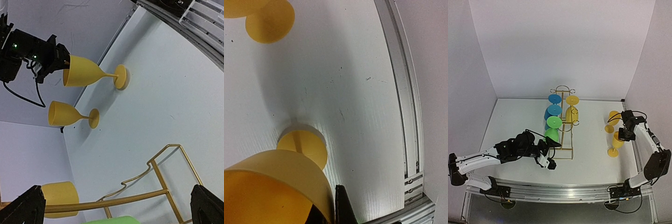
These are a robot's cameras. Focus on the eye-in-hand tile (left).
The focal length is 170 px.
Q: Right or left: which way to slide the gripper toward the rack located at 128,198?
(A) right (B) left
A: (A)
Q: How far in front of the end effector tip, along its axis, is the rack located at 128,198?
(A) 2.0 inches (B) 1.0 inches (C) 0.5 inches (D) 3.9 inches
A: (D)
